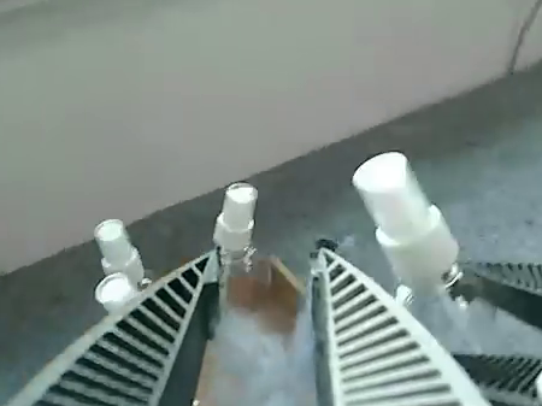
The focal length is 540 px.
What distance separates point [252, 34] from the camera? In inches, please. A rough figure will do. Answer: About 20 inches.
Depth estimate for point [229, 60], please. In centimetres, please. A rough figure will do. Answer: About 52 centimetres.
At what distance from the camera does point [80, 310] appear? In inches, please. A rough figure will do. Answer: About 19 inches.
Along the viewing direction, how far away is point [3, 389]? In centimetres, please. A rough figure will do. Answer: About 42 centimetres.
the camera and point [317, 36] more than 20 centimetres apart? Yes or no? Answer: Yes.
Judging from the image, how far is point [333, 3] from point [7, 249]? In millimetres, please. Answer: About 398 millimetres.
